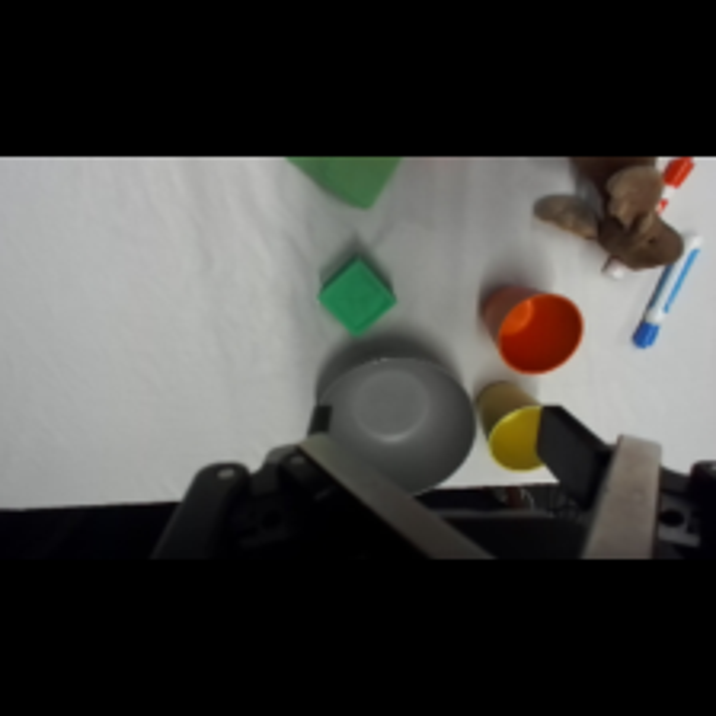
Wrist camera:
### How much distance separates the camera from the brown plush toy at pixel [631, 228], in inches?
13.5

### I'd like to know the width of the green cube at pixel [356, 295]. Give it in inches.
2.3

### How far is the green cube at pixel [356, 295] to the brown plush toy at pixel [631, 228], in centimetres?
25.3

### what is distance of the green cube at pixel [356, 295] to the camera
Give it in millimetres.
377

